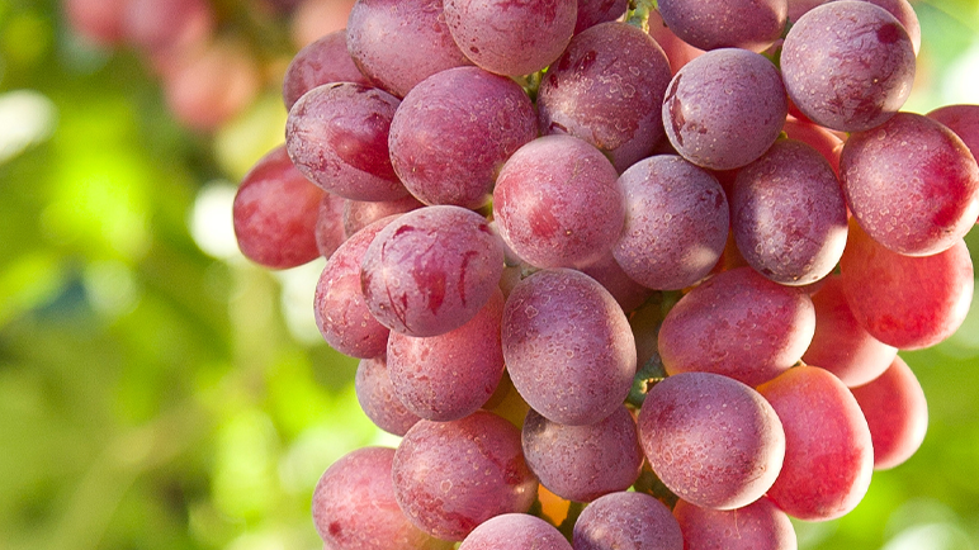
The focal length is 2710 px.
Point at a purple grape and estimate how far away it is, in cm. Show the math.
Position in the image: (567, 347)
Edges: (537, 273), (597, 422)
Size in the image = sqrt((597 - 537)^2 + (422 - 273)^2) = 161 px
Real size ≈ 2.5 cm
Depth = focal length * real size / size in the image = 2710 * 2.5 / 161 = 42.1 cm
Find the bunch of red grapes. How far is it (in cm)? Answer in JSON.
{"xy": [601, 474], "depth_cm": 42.8}
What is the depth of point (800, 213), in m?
0.43
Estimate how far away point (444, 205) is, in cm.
42.6
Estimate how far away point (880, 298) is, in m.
0.45
